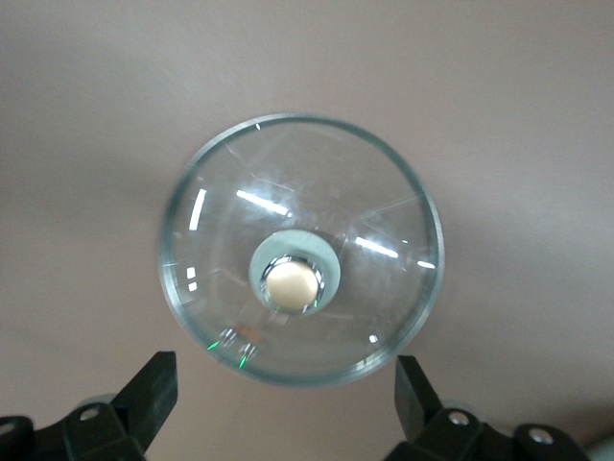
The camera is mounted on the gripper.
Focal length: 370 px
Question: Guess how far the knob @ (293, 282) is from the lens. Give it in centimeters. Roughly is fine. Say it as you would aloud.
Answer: Twenty-seven centimetres

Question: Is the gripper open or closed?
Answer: The gripper is open, with its two fingers spread wide apart.

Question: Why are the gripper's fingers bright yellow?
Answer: They're black, not yellow.

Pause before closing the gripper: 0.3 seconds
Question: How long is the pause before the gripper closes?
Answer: The pause is 0.3 seconds.

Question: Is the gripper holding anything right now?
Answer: No, its fingers are apart with nothing held between them.

